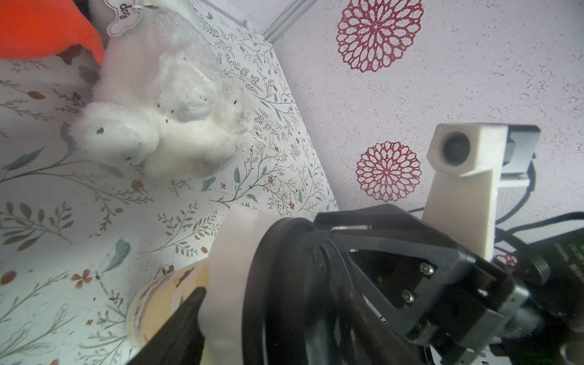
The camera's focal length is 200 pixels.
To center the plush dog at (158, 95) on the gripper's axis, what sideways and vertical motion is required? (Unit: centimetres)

In the gripper's frame, pointing the fingers straight at the plush dog at (158, 95) calls for a shift of 8.7 cm to the left and 7.3 cm up.

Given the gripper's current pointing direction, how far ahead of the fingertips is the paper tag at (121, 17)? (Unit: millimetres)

Depth-wise, along the approach, the paper tag at (121, 17) lies in front of the fingers by 168 mm.

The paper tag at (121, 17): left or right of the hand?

To grasp the paper tag at (121, 17), the jaws have to slide left.

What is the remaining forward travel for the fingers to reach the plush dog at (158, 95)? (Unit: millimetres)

Along where the gripper points, the separation between its tips and the plush dog at (158, 95) is 98 mm.

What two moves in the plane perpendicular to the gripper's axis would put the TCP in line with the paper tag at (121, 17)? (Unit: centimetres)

Aligning the claw with the paper tag at (121, 17) in the gripper's frame takes 14.3 cm to the left and 12.9 cm up.

